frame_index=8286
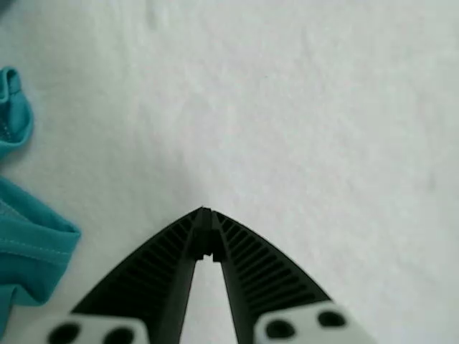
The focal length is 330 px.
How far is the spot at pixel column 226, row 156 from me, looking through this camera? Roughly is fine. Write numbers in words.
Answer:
one hundred forty-four millimetres
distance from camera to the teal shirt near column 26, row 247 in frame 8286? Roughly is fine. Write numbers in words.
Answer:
one hundred forty-eight millimetres
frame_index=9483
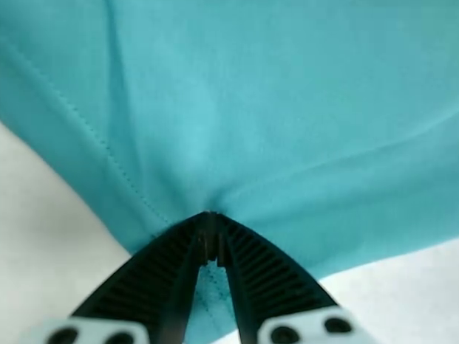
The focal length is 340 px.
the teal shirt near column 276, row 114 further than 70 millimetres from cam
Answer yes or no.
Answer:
yes
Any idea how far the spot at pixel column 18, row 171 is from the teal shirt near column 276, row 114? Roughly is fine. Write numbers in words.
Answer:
ninety-four millimetres
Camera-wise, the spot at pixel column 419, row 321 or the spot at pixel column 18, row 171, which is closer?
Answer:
the spot at pixel column 18, row 171
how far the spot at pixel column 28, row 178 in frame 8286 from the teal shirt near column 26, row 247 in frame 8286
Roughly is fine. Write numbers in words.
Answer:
thirty-one millimetres
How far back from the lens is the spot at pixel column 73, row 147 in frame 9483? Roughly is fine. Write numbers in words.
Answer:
one hundred fifteen millimetres
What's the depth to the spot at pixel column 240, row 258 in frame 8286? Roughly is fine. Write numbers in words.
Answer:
one hundred one millimetres
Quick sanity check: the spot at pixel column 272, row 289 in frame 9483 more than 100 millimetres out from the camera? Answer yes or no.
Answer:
no
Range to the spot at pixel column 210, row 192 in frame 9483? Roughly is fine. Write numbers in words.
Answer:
one hundred twenty-five millimetres
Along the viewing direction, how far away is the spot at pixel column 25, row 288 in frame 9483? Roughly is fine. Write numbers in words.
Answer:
one hundred forty millimetres
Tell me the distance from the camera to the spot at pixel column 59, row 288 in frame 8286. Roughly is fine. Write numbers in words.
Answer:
one hundred sixty millimetres
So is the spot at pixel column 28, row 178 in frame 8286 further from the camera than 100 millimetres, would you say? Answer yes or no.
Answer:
yes
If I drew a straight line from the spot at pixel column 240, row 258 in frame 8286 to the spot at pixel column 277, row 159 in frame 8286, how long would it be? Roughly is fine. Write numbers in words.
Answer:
fifty-five millimetres
